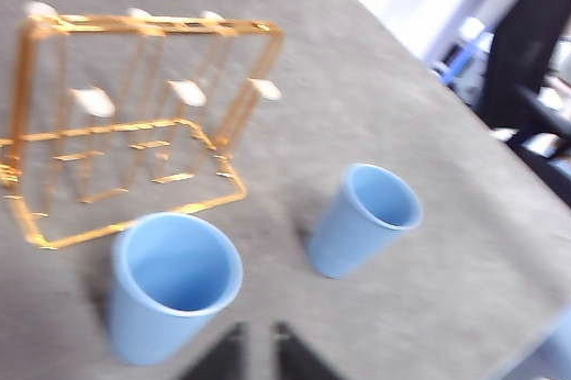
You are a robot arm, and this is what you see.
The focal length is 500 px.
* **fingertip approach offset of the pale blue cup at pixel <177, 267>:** 0.240 metres
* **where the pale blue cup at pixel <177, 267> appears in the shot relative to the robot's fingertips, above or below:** Above
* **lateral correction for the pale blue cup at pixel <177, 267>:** Left
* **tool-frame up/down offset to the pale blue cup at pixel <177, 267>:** 0.085 metres down
